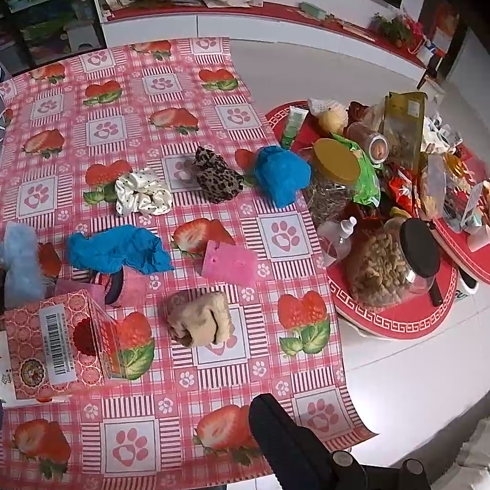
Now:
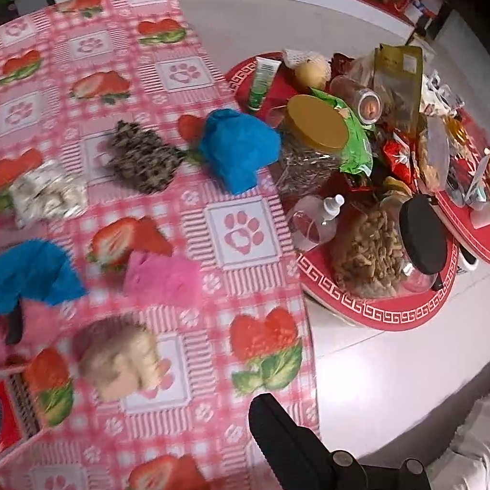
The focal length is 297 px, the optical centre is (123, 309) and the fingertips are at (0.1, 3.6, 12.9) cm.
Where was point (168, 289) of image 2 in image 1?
[234, 270]
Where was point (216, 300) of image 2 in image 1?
[267, 282]
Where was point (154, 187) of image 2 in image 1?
[228, 195]
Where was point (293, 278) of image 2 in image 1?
[321, 269]
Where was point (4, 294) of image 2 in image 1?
[111, 258]
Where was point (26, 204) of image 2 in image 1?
[127, 197]
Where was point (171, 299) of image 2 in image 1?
[235, 278]
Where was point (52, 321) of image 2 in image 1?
[142, 288]
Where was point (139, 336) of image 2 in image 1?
[217, 297]
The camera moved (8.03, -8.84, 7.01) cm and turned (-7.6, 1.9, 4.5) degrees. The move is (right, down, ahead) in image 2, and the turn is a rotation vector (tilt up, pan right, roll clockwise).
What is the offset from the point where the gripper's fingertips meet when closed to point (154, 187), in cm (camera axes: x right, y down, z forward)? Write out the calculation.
Match in image 1: (228, 195)
Lens distortion: too large to triangulate
Depth ≈ 25.4 cm
Right of the camera ≈ 2.8 cm
Down from the camera ≈ -11.1 cm
From the fingertips = (right, down, depth) − fingertips = (2.8, -11.1, 25.4) − (0.1, 3.6, 12.9) = (2.7, -14.7, 12.5) cm
Between the fingers? no
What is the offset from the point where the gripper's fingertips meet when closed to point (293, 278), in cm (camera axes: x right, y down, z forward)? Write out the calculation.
Match in image 1: (321, 269)
Lens distortion: too large to triangulate
Depth ≈ 27.1 cm
Right of the camera ≈ 17.6 cm
Down from the camera ≈ -3.2 cm
From the fingertips = (right, down, depth) − fingertips = (17.6, -3.2, 27.1) − (0.1, 3.6, 12.9) = (17.5, -6.8, 14.2) cm
Between the fingers? no
